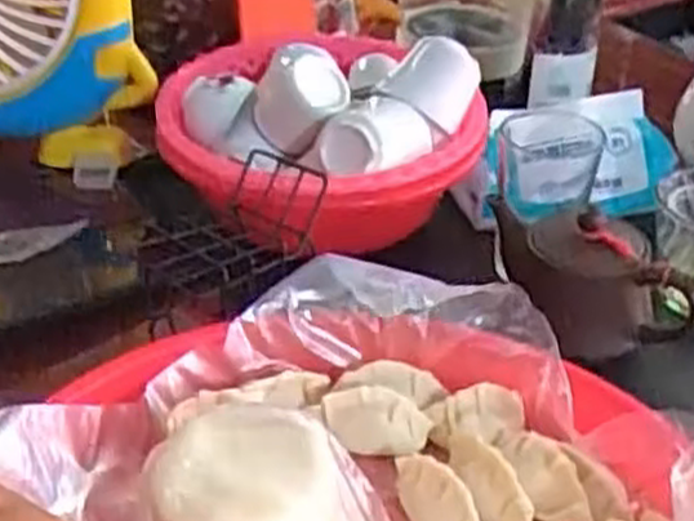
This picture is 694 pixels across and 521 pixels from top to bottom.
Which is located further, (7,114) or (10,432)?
(7,114)

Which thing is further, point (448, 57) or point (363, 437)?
point (448, 57)

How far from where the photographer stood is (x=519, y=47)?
0.915 metres

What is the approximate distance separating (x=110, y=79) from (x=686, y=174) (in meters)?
0.413

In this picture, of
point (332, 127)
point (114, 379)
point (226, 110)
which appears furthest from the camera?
point (226, 110)

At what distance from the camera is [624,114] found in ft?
2.580

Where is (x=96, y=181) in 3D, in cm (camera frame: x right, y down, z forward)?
(-19.1, -6.0, 77.7)

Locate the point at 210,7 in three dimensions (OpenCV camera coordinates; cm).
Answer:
(-11.1, -20.6, 83.2)

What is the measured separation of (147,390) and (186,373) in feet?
0.079

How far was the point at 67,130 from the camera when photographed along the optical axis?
76.0cm

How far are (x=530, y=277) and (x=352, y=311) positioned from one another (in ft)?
0.400

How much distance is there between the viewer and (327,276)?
1.832 ft

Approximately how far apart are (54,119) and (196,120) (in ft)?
0.357

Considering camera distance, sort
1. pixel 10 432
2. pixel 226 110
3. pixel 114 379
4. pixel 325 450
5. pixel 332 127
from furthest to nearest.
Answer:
pixel 226 110 → pixel 332 127 → pixel 114 379 → pixel 10 432 → pixel 325 450

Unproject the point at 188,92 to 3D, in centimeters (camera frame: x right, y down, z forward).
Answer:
(-11.5, -12.2, 74.3)

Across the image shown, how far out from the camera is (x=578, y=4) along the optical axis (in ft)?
2.679

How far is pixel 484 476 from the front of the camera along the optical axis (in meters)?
0.495

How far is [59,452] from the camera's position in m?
0.478

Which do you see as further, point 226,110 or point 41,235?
point 226,110

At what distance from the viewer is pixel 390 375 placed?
538mm

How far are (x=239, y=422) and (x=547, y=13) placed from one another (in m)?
0.521

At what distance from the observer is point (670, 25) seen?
7.004 feet

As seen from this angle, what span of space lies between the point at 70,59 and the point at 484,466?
0.435 metres
